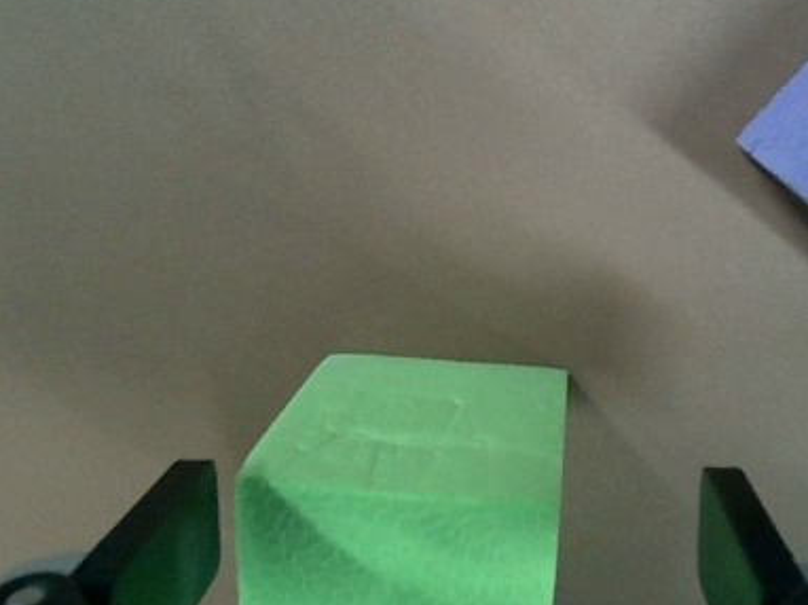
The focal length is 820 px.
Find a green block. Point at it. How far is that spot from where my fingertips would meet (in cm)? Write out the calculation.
Where the fingertips would meet: pixel (460, 507), depth ≈ 16.4 cm
Green block: pixel (400, 496), depth ≈ 14.0 cm
Forward = object depth - fingertip depth = 14.0 - 16.4 = -2.4 cm
Right of the fingertips ≈ -0.9 cm
Down from the fingertips ≈ -1.1 cm
Straight-line distance = √(forward² + right² + down²) = √((-2.4)² + (-0.9)² + (-1.1)²) = 2.8 cm
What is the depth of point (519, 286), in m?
0.197
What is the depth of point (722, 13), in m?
0.180
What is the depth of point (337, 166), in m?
0.194
